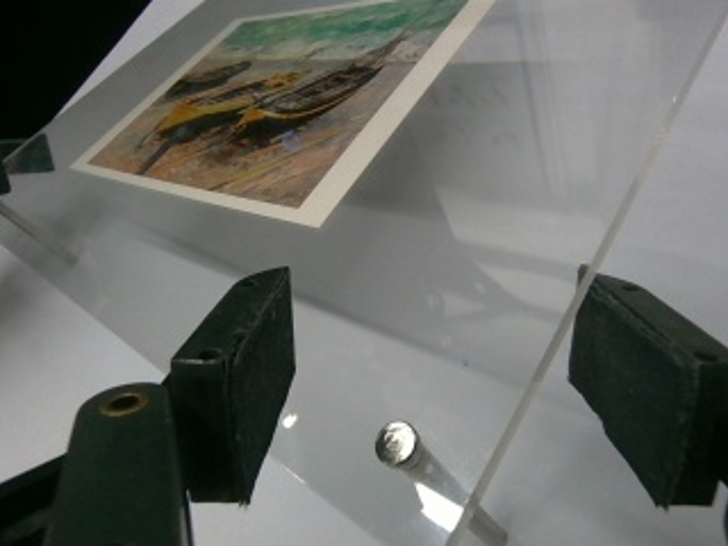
Which lies at the greater depth: the spot at <171, 299> or the spot at <469, 260>? Answer: spot at <171, 299>
What's the distance to the spot at <726, 383> from the camera position? Answer in cm. Answer: 6.4
What's the camera's distance to the spot at <501, 137>? Answer in cm. Answer: 18.7
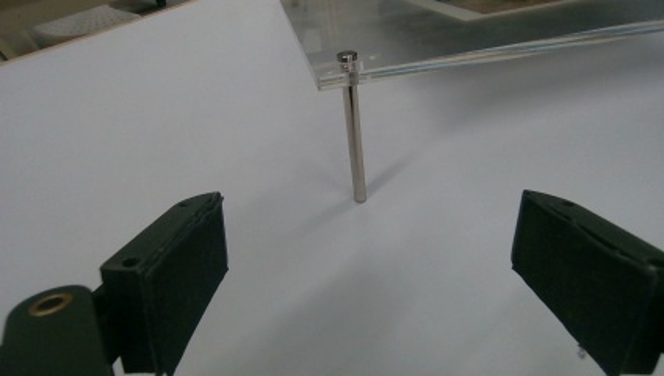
Which lies at the greater depth: the spot at <384, 218> or the spot at <207, 21>? Answer: spot at <207, 21>
What's the distance to the spot at <436, 110> from the camera position? Answer in cm. Answer: 20.5
What's the camera's distance to the spot at <508, 159>? Answer in cm. Answer: 17.7
